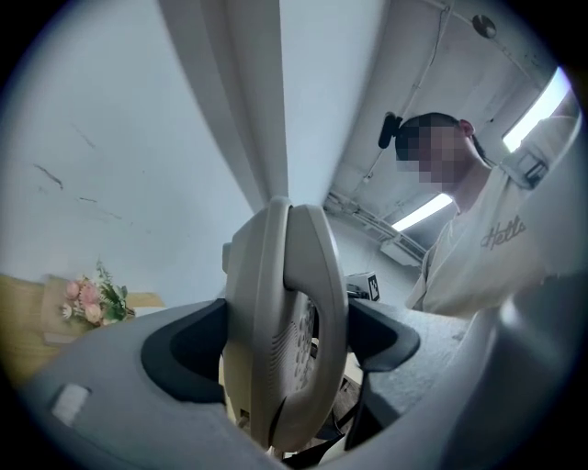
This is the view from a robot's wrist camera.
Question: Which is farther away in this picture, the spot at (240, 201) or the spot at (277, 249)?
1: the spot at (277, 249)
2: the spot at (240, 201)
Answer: 2

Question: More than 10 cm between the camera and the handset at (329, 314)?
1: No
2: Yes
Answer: 1

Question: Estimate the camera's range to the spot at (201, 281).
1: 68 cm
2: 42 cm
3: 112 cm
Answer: 1

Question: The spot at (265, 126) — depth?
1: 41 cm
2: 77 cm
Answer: 1

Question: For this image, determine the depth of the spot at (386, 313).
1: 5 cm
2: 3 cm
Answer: 1

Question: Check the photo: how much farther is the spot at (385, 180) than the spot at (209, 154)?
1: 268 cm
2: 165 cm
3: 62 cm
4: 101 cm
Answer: 2

